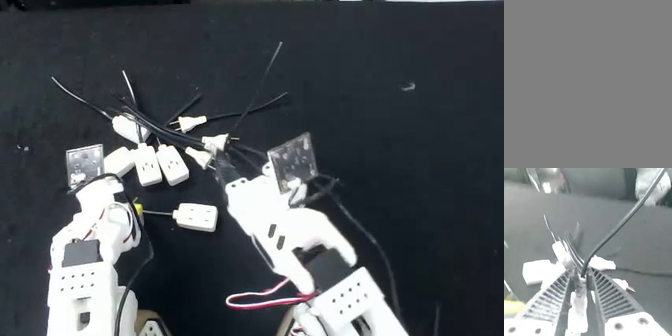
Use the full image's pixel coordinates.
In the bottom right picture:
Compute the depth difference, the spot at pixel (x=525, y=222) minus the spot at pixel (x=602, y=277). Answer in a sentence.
Along the optical axis, the spot at pixel (x=525, y=222) lies beyond the spot at pixel (x=602, y=277) by 33 cm.
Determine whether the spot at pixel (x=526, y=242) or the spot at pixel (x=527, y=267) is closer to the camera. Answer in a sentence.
Comparing how far the spot at pixel (x=526, y=242) and the spot at pixel (x=527, y=267) are from the camera, the nearer is the spot at pixel (x=527, y=267).
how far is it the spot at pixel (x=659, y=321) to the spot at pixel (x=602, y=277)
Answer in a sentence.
The spot at pixel (x=602, y=277) lies at a distance from the spot at pixel (x=659, y=321) of about 16 cm.
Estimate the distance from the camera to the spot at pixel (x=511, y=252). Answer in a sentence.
The z-distance from the camera to the spot at pixel (x=511, y=252) is 36 cm.
